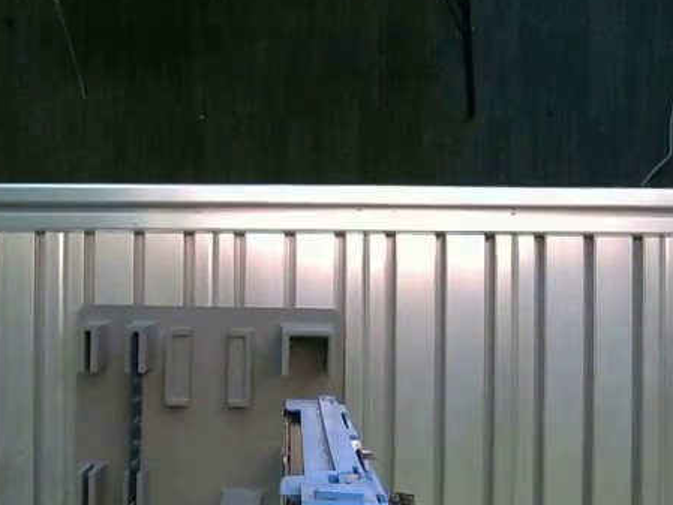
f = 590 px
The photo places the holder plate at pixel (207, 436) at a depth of 44.2cm.
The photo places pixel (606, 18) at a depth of 136.6cm.
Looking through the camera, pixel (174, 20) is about 129.5cm away.
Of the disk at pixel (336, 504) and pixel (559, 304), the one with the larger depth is pixel (559, 304).
